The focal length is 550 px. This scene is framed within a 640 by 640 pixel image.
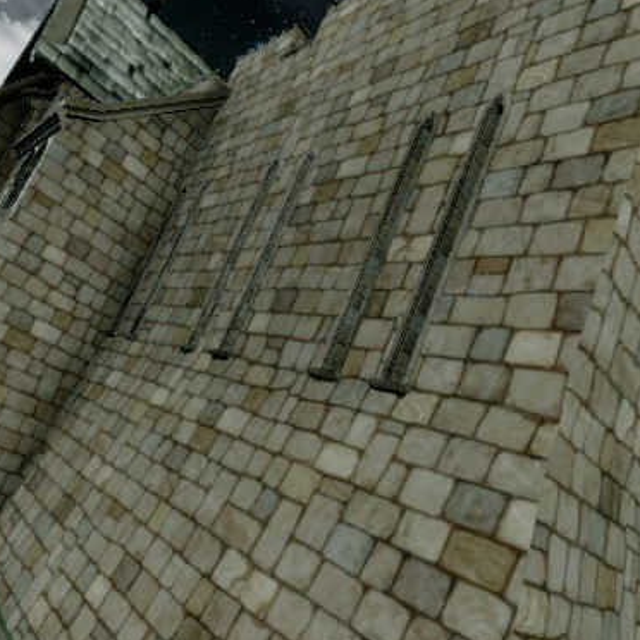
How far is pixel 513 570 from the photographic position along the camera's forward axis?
381cm

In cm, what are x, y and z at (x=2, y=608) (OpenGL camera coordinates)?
(-442, -401, -719)

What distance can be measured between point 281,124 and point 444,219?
5.12 m

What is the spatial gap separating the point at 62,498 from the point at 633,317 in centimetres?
787

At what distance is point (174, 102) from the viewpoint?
466 inches

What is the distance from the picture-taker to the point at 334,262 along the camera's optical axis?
7144 mm

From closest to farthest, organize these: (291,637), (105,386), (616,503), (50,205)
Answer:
1. (291,637)
2. (616,503)
3. (105,386)
4. (50,205)

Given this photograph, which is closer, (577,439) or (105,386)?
(577,439)

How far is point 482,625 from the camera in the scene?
12.1 ft

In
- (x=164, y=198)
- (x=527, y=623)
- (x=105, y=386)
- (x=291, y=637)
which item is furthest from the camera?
(x=164, y=198)

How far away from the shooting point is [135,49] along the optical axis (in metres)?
17.0

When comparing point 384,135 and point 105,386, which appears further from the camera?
point 105,386

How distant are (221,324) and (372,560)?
472cm

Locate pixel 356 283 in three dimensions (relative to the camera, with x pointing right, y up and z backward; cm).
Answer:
(42, 43, -664)

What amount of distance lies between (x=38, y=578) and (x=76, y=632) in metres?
1.53

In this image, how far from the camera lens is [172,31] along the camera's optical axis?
19.4 meters

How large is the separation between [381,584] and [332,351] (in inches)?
108

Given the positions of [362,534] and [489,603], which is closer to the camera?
[489,603]

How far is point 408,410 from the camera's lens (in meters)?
5.22

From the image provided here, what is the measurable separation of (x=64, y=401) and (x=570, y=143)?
9690 millimetres

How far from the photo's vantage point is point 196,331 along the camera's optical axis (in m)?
8.78

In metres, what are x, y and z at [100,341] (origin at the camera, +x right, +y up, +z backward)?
(-4.60, -0.46, -11.19)

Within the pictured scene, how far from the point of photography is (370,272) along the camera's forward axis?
265 inches
